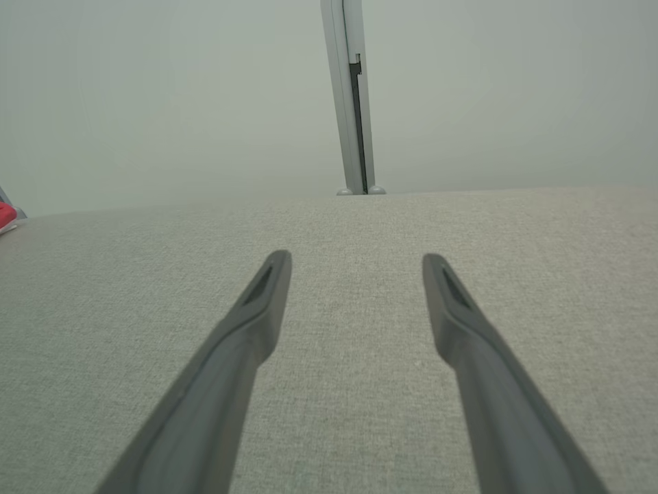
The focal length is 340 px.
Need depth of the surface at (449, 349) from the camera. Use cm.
approx. 8.0 centimetres
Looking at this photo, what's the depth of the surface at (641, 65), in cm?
approx. 47.8 centimetres
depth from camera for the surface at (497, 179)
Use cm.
approx. 64.2 centimetres
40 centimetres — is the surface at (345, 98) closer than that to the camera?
no
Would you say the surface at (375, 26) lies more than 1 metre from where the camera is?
no
